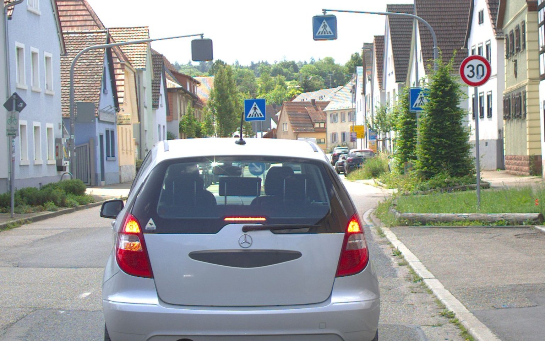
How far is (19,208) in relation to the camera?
97.8ft

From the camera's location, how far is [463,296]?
1235 cm

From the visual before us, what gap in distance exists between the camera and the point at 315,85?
41161mm

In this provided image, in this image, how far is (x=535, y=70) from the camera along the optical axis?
153ft

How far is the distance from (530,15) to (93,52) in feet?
56.1

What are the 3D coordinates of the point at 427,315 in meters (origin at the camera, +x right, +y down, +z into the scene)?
(1.44, 1.34, 11.33)

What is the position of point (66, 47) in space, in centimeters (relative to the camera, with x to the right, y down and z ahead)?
(-763, -454, 4508)

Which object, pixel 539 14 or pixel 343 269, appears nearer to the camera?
pixel 343 269

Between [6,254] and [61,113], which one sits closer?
[6,254]

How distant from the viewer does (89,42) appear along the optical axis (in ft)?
179

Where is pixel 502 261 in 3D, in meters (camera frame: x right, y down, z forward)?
(2.94, 1.16, 15.52)

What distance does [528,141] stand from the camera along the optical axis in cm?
4864

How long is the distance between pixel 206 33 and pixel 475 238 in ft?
94.5

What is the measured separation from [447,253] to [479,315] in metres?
6.28

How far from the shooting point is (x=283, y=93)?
41.2 meters

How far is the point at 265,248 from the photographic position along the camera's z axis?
24.1 ft

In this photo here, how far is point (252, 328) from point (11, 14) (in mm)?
31523

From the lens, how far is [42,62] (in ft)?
136

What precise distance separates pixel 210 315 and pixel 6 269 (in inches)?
351

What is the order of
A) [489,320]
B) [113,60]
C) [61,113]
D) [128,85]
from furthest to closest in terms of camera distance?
[128,85] > [113,60] > [61,113] > [489,320]

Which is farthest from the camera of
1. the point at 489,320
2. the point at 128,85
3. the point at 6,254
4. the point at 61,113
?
the point at 128,85

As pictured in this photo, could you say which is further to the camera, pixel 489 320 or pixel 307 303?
pixel 489 320

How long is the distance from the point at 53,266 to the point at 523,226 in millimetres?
8577
